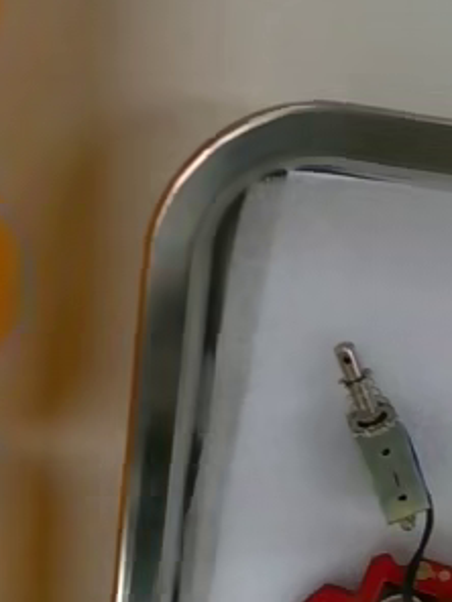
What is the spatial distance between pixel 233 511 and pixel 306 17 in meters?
0.136

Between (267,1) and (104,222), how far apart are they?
2.67 inches

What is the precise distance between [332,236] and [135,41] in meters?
0.068

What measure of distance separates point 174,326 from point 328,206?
2.03 inches

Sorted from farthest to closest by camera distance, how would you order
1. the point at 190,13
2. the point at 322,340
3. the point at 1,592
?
the point at 1,592 > the point at 322,340 > the point at 190,13

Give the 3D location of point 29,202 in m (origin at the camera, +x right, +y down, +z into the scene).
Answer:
(-0.049, -0.025, 0.206)

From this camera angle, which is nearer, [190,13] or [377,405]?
[190,13]

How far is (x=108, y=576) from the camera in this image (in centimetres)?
24.0

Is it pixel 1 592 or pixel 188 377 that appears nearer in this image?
pixel 188 377

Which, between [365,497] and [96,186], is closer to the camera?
[96,186]

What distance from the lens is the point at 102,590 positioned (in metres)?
0.242

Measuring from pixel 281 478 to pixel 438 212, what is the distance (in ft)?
0.286

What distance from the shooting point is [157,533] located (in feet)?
0.674

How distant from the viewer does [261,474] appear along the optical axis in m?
0.228

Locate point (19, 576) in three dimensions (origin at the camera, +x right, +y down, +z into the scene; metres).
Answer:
(-0.061, 0.082, 0.240)

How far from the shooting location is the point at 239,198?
199mm

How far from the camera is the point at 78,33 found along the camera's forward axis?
19.4 cm

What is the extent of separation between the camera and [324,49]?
19.6cm

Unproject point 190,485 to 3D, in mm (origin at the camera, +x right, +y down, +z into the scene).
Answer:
(-10, 52, 227)

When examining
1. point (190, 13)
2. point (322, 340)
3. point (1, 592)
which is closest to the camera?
point (190, 13)

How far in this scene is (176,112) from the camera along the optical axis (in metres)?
0.200

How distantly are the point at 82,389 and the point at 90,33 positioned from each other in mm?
92

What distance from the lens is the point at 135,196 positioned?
20.6 centimetres
